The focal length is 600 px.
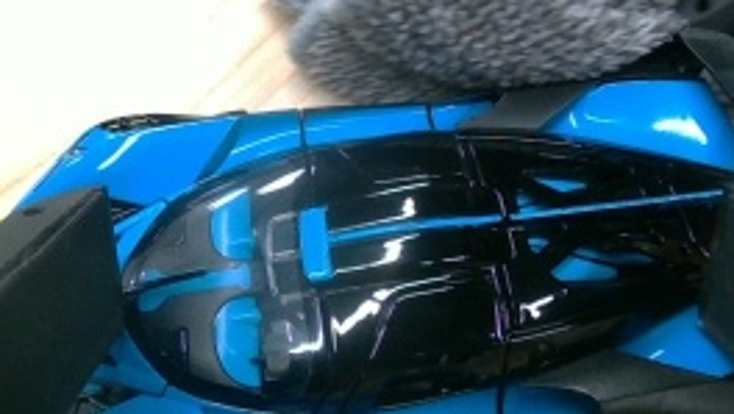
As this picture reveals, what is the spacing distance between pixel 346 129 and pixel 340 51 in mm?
27

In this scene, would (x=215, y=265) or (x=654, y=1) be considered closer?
(x=215, y=265)

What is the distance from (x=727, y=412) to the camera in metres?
0.091

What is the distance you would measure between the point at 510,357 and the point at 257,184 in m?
0.049

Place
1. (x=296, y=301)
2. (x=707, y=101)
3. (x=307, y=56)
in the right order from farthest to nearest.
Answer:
(x=307, y=56) → (x=707, y=101) → (x=296, y=301)

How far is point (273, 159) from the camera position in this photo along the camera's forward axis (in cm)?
10.5

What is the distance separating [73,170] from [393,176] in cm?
5.6

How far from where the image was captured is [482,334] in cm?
8.8

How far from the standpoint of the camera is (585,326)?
92mm

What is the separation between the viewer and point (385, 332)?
0.087m

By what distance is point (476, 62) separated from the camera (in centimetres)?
11.2

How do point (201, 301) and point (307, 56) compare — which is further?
point (307, 56)

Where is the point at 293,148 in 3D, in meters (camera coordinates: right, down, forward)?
(-0.013, -0.011, 0.107)

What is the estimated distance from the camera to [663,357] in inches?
3.61

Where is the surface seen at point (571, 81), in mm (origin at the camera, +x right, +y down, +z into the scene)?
(38, -24, 112)

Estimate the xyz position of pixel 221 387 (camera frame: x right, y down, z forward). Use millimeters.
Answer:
(-22, 26, 89)

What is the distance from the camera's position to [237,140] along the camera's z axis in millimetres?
107

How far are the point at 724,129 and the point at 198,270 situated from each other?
0.094 m

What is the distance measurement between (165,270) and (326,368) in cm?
3.1

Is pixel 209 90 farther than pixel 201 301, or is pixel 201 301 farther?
pixel 209 90

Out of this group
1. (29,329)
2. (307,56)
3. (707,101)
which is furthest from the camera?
(307,56)

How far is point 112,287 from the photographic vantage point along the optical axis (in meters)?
0.083
